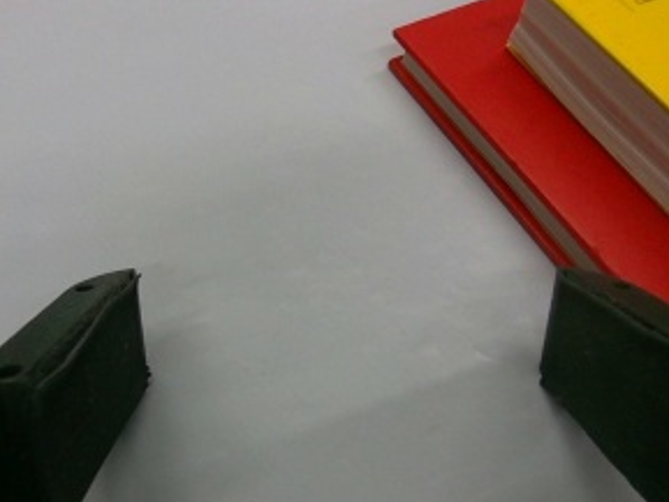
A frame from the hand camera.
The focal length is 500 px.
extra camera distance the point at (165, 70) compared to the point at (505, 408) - 4.4 cm
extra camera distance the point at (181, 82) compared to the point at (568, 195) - 3.1 cm
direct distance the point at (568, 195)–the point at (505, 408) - 4.7 cm
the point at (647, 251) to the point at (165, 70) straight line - 13.0 cm
